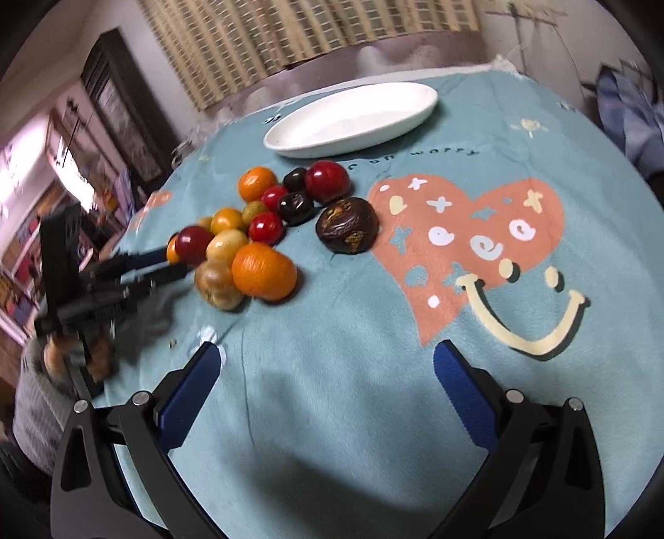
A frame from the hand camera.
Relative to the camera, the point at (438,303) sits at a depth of 12.5 centimetres.
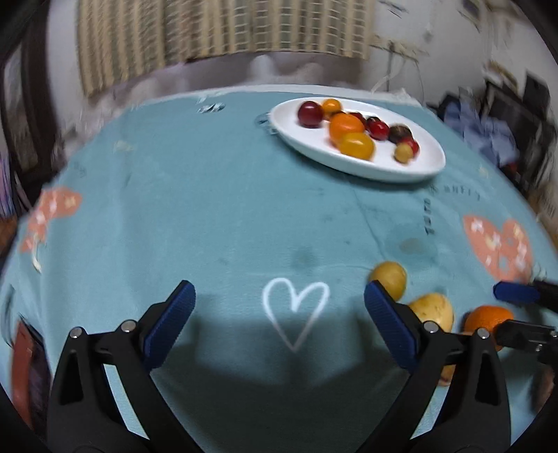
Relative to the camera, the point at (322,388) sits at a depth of 8.9 centimetres.
